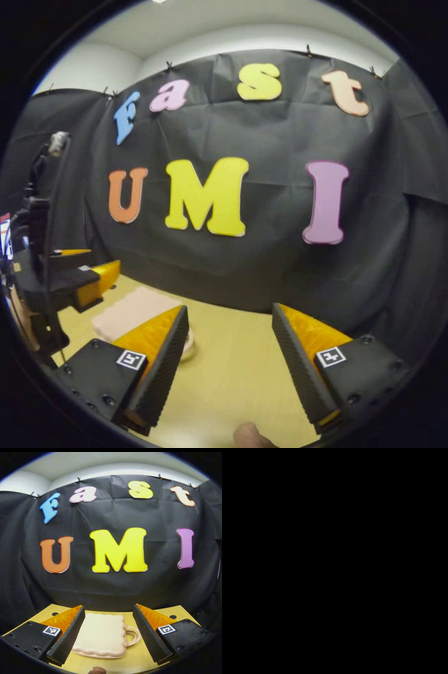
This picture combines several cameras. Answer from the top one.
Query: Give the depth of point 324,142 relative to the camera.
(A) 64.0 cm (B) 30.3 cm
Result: (A) 64.0 cm
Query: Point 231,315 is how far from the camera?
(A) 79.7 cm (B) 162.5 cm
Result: (A) 79.7 cm
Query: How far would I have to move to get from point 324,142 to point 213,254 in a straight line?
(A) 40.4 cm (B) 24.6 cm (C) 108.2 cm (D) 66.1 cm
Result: (D) 66.1 cm
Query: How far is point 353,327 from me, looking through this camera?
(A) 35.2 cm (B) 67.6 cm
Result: (B) 67.6 cm
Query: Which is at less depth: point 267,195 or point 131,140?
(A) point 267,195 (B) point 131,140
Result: (A) point 267,195
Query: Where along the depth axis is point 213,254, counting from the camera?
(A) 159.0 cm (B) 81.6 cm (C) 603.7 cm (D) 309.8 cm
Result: (B) 81.6 cm
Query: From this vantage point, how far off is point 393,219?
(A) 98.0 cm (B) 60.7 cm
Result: (B) 60.7 cm
